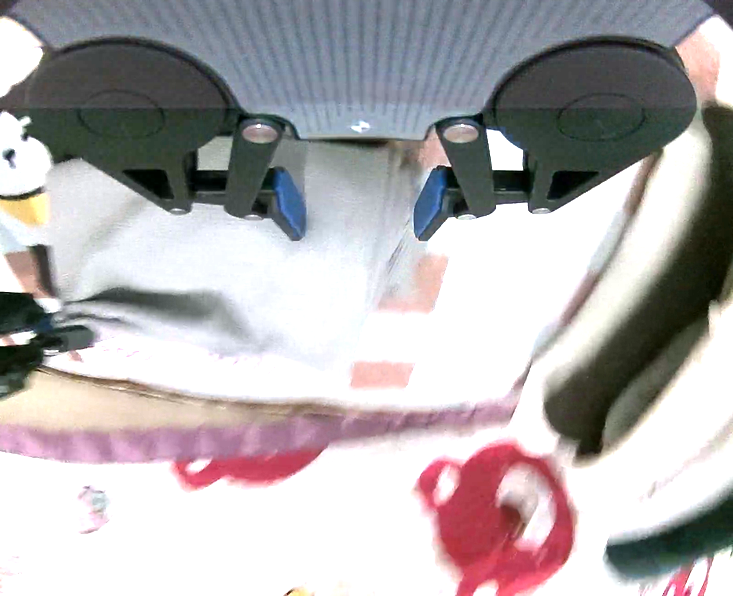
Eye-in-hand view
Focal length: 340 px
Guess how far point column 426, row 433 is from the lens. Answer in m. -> 0.418 meters.
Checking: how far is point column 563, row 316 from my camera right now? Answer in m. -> 0.301 meters.
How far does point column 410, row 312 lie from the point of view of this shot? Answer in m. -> 0.302 meters.
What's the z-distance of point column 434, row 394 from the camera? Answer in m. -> 0.414 meters.
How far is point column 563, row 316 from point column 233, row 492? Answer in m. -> 0.410 meters.
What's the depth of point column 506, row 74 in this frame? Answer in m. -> 0.043 meters.
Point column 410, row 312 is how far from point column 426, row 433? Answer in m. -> 0.199 meters.
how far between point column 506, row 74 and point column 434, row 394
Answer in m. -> 0.403 meters.
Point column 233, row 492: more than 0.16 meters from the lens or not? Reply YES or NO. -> YES.
